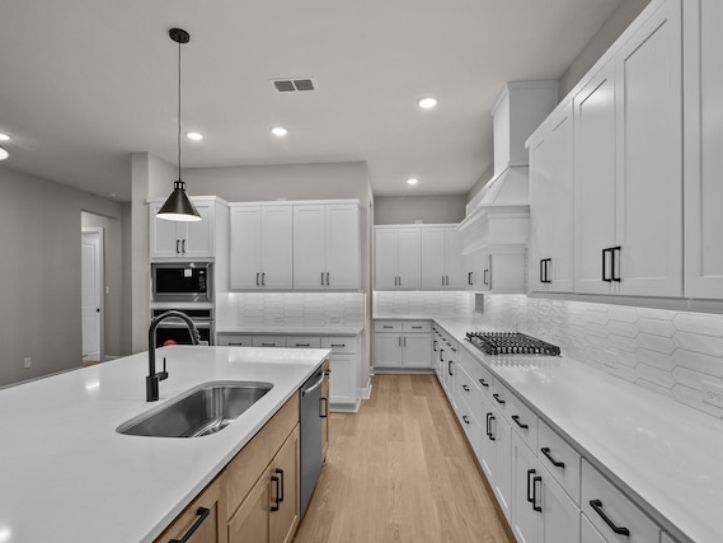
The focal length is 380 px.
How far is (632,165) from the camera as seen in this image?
150 cm

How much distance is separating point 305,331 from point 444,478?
200 cm

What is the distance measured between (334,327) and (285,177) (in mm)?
1979

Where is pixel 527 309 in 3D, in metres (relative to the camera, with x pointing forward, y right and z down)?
(3.59, 1.56, 0.36)

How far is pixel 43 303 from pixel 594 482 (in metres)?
6.63

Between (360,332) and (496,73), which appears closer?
(496,73)

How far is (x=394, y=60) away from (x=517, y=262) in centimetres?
172

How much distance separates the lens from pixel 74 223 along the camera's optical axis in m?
5.77

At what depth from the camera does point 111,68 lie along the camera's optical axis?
2.61 meters

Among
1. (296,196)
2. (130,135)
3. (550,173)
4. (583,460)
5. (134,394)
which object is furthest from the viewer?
(296,196)

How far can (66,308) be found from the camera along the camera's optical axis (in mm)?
5587

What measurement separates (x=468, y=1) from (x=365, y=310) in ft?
11.8

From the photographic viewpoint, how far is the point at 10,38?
2.27 m

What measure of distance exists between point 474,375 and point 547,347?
0.59 meters

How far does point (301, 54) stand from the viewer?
249 centimetres

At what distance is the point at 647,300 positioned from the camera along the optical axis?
4.70 feet

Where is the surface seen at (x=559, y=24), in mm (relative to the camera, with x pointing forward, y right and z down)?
(2260, 1167, -1456)

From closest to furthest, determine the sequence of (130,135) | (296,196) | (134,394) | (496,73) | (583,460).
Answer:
1. (583,460)
2. (134,394)
3. (496,73)
4. (130,135)
5. (296,196)

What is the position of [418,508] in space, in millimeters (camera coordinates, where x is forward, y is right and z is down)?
(2456, 368, 1533)

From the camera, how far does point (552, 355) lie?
8.69ft

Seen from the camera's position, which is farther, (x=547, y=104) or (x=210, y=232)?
(x=210, y=232)

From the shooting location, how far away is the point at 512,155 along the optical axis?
2.91 meters

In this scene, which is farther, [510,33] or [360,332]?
[360,332]
